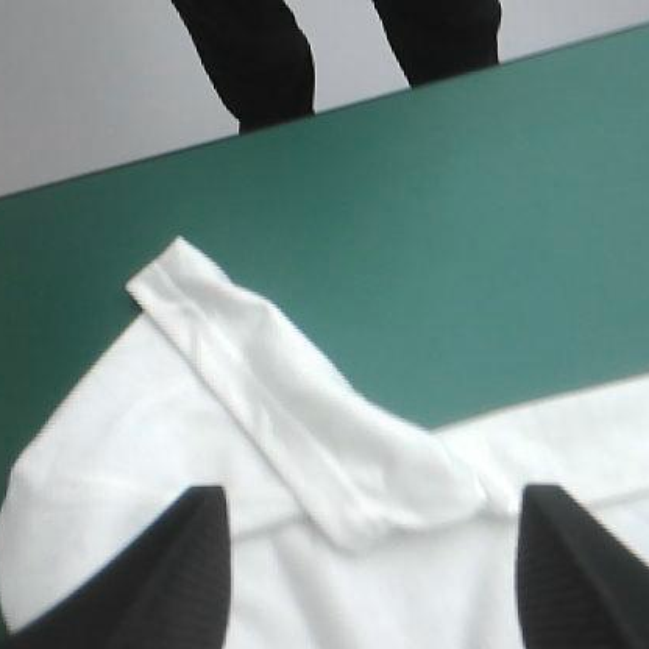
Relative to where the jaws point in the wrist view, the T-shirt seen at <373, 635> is 16.4cm down.
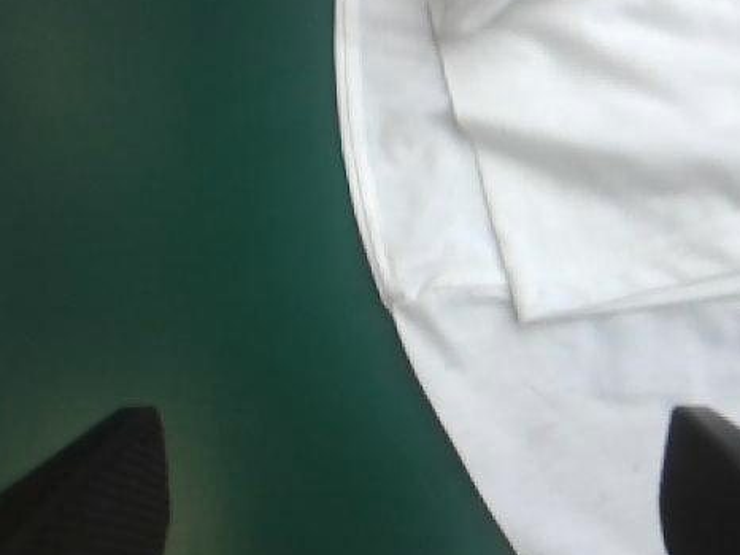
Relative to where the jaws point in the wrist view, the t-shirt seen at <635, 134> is 0.4cm up.
